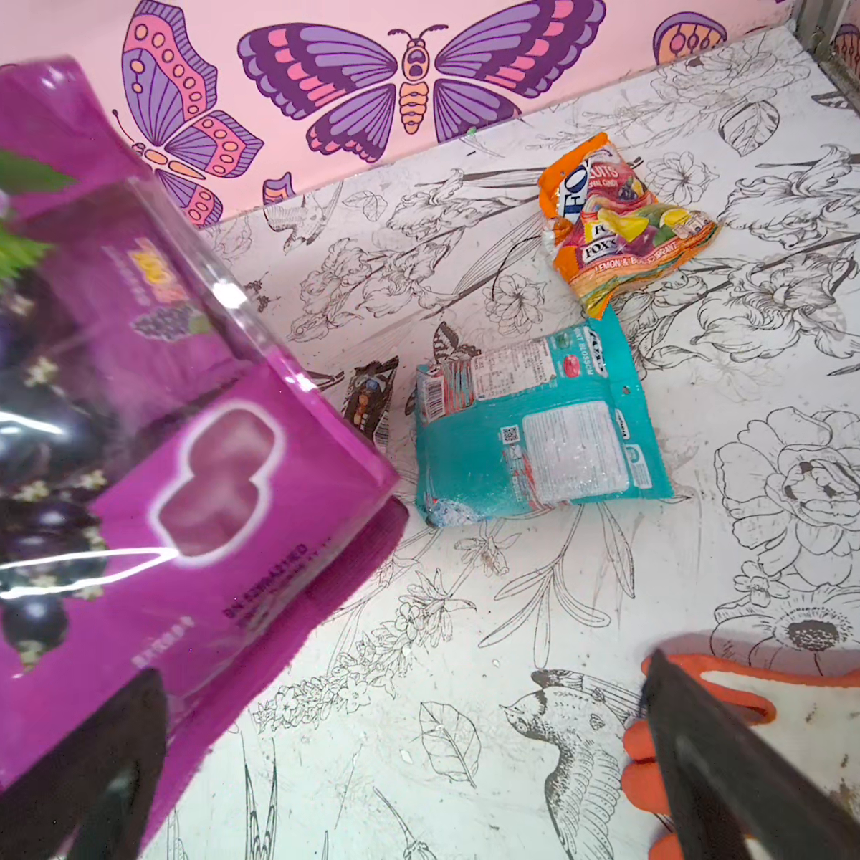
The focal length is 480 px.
[request] If the wrist camera were rolled a half turn about its viewing axis before the shot, which side of the orange packet at (621, 225) would the orange glove at (845, 729) appear on, left or right?
[reply] left
[request] In the camera image, with column numbers increasing leftward, does the orange packet at (621, 225) have a smaller or larger column number than the gripper?
[reply] smaller
[request] If the image is read out row by row starting from the top, is the orange glove at (845, 729) reached before the brown wrapper at (370, 398)?
[reply] no
[request] If the gripper moved sideways into the orange glove at (845, 729), which side of the gripper, right or left, would lead into the contact, as the camera sees it?
[reply] right
[request] A point one quarter of the way from the brown wrapper at (370, 398) toward the teal packet at (533, 439) lies on which side of the brown wrapper at (370, 398), right or left?
[reply] right
[request] If the brown wrapper at (370, 398) had been mistakenly moved to exactly where the teal packet at (533, 439) is, which way would it need to go back in the image, right or left?
[reply] left
